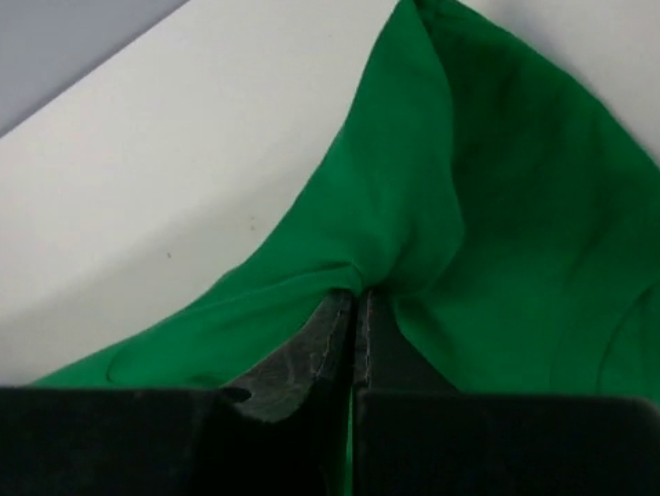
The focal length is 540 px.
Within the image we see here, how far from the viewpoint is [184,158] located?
347 millimetres

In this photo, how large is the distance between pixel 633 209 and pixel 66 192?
39.3cm

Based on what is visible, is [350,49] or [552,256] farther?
[350,49]

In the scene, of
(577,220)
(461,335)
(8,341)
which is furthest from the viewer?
(8,341)

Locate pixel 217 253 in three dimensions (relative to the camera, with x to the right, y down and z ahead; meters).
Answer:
(-0.068, 0.003, 0.341)

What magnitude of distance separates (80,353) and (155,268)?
0.125m

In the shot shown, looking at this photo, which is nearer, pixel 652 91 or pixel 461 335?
pixel 652 91

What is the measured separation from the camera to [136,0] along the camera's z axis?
0.323 meters

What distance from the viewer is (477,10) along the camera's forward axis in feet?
0.745

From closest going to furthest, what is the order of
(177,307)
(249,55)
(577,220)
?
(577,220)
(249,55)
(177,307)

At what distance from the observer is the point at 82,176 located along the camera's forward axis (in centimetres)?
41.4

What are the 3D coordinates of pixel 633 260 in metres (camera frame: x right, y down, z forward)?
(0.117, 0.005, 0.198)

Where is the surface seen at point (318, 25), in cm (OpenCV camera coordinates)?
(-0.6, -11.5, 27.6)

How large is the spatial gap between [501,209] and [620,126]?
5.6 centimetres

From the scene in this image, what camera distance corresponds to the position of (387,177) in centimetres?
17.8

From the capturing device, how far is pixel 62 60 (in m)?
0.380

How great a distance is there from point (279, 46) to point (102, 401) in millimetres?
283

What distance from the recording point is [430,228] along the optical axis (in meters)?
0.181

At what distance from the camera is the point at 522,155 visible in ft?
0.708

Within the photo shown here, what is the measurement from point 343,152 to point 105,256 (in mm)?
282

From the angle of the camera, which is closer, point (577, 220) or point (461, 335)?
point (577, 220)

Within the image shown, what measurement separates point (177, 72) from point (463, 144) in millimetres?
201

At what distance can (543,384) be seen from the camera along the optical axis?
0.747 feet
